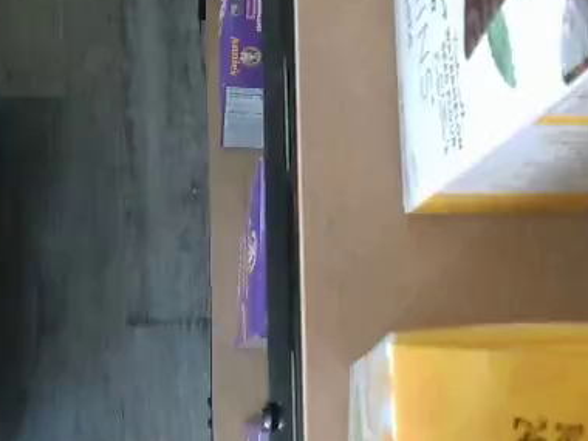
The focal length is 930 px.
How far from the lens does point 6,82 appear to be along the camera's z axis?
1.013 meters

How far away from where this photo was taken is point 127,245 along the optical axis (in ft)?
3.263

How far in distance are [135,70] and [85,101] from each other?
0.064 meters

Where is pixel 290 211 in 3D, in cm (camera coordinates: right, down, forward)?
(-0.1, -0.3, 28.6)

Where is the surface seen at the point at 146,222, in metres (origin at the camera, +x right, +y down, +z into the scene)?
(-0.158, 0.002, 1.002)

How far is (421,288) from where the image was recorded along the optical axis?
0.261 m

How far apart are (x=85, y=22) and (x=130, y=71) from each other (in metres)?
0.073

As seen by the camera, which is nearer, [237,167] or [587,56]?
[587,56]

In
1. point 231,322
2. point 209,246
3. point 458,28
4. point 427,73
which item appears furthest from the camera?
point 209,246

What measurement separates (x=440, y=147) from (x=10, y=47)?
881 millimetres

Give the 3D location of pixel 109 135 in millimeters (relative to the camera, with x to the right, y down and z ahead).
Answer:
(-199, -91, 1015)

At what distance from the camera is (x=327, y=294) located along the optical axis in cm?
25.7

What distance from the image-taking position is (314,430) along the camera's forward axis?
9.87 inches

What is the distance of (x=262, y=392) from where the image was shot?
3.001 feet

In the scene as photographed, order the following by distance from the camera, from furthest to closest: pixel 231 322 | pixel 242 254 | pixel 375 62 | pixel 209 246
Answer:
pixel 209 246
pixel 231 322
pixel 242 254
pixel 375 62

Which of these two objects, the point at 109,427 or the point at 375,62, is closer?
the point at 375,62

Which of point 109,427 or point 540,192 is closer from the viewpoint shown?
point 540,192

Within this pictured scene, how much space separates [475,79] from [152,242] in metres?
0.827

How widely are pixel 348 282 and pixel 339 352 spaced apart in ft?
0.064

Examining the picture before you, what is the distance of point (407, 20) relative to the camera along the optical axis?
0.253m

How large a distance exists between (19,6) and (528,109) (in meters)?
0.949

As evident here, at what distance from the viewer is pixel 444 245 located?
26.4 centimetres

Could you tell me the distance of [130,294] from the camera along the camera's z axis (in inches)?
38.80
